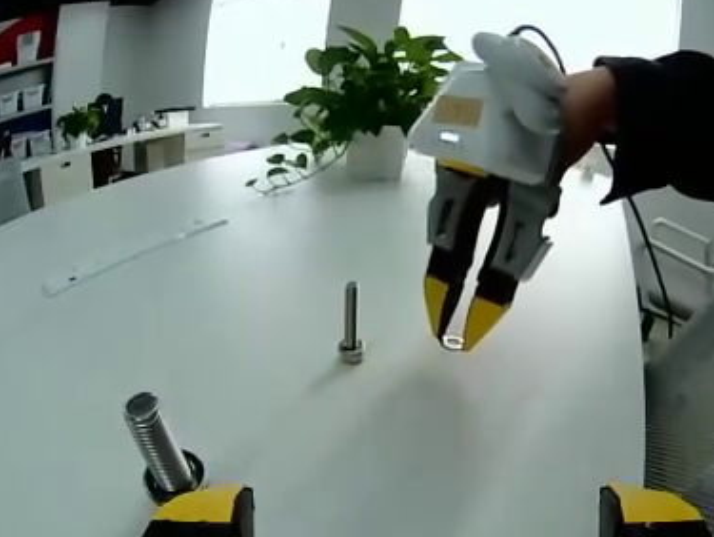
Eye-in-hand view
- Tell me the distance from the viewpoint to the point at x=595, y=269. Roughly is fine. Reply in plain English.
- That's 49 centimeters.
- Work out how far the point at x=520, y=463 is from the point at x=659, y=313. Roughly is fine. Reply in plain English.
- My estimate is 124 centimeters.
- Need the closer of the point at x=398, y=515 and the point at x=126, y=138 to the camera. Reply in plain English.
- The point at x=398, y=515, I think.
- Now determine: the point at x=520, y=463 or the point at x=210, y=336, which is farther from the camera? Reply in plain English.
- The farther one is the point at x=210, y=336.
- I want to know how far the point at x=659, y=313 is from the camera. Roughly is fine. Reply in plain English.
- Depth: 105 centimeters.
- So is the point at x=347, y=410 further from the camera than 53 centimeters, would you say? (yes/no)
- No
